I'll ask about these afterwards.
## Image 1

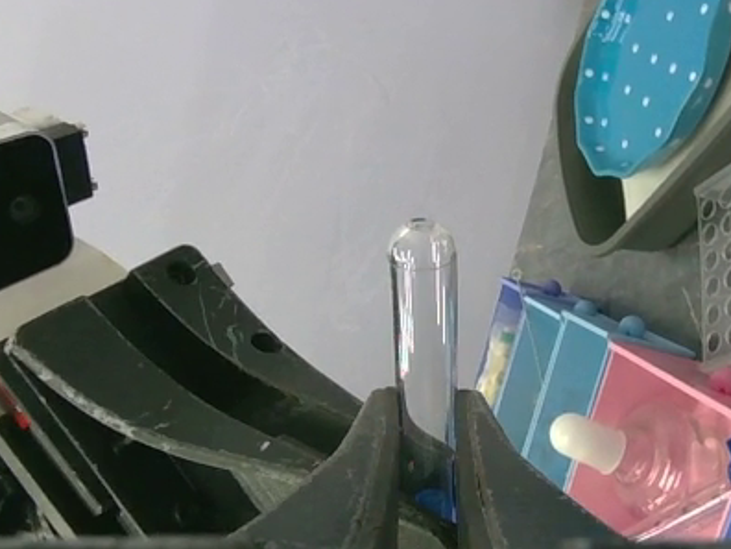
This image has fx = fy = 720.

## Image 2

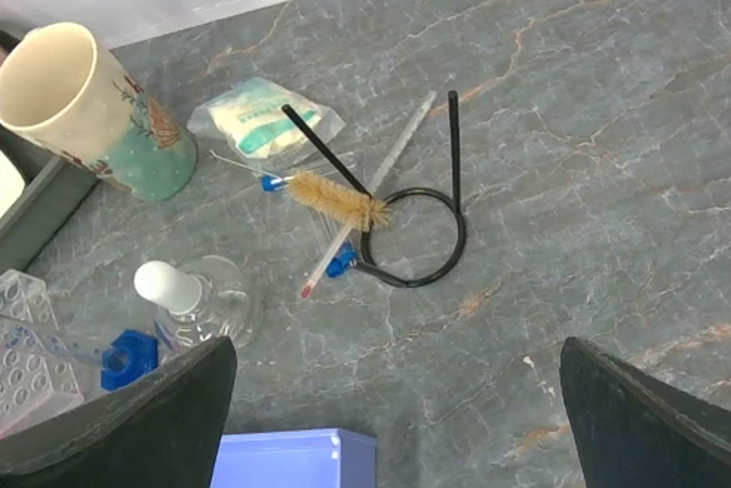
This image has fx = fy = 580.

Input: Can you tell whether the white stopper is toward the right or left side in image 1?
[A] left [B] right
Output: [B] right
